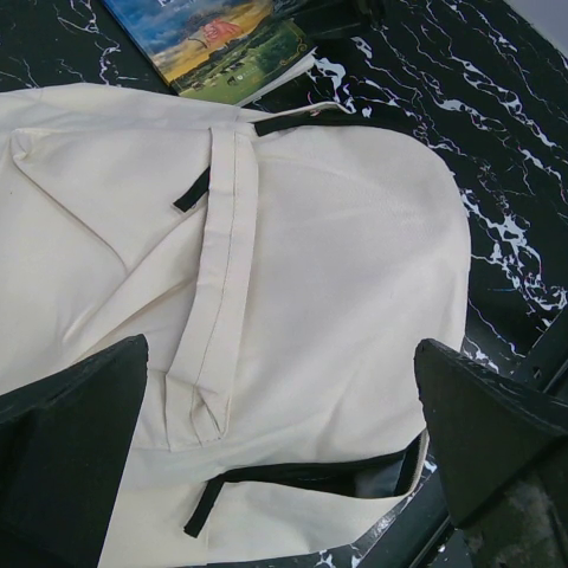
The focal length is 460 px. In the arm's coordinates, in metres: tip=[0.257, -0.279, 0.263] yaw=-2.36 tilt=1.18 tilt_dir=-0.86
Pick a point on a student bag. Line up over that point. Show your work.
Student bag: pixel (320, 333)
Spot straight below the gripper: (236, 393)
Offset right in the image: about 0.055 m
Offset up in the image: about 0.041 m
Image right, in the arm's axes = (cos(yaw), sin(yaw)) = (cos(-2.36), sin(-2.36)) = (-0.710, -0.704)
Image up, in the arm's axes = (-sin(yaw), cos(yaw)) = (0.704, -0.710)
Move = offset right * image right + offset up * image up = 0.055 * (-0.710, -0.704) + 0.041 * (0.704, -0.710) = (-0.010, -0.068) m
Target = tip + move = (0.257, -0.279) + (-0.010, -0.068) = (0.247, -0.347) m
Length of the move = sqrt((-0.010)^2 + (-0.068)^2) = 0.069 m
Already lined up (within 0.02 m)? 0.069 >= 0.02, so no
